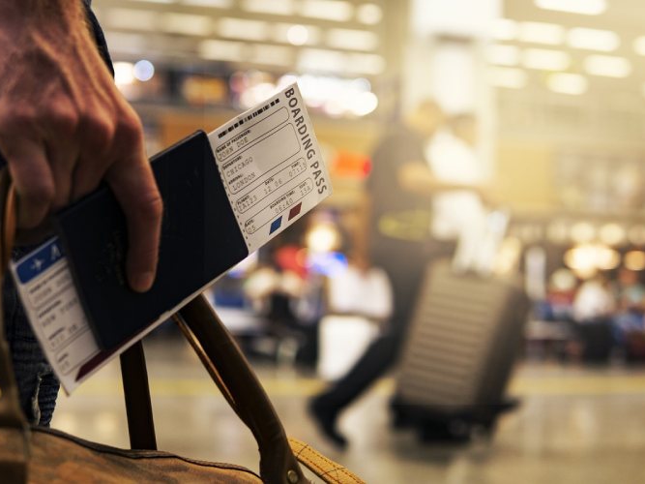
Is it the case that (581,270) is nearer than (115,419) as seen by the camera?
No

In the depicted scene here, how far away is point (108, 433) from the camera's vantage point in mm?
4091

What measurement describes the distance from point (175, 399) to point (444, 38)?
4.36 meters

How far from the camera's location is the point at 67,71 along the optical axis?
62 centimetres

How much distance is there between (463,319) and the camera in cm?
425

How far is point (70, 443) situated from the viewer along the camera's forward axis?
0.64 metres

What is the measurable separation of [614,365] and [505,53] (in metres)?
6.20

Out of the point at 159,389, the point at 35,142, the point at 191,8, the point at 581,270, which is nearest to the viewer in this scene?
the point at 35,142

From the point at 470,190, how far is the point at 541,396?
305 cm

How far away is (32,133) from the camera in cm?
60

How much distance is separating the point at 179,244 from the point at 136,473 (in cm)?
20

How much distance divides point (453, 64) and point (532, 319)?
7976 millimetres

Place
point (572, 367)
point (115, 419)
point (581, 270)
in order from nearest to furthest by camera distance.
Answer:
point (115, 419)
point (572, 367)
point (581, 270)

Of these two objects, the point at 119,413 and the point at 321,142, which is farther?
the point at 321,142

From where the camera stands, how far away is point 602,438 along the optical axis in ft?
15.1

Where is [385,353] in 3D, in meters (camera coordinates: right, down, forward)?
(0.31, 0.56, 4.26)

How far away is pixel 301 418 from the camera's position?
16.1 feet

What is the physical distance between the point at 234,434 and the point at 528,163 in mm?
14596

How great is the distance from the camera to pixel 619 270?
19.4 meters

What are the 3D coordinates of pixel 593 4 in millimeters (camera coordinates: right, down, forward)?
(4073, -3572, 12846)

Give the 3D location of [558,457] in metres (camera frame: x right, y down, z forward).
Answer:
(1.09, 1.00, 3.95)

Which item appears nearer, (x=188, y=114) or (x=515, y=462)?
(x=515, y=462)

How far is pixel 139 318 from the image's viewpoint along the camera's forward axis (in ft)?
2.34
